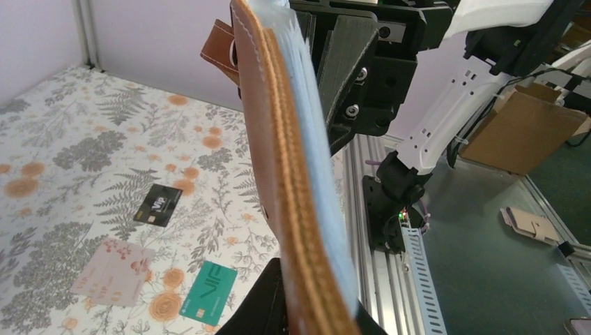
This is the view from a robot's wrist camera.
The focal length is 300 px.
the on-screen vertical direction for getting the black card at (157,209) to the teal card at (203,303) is down
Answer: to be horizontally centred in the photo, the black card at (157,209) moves right.
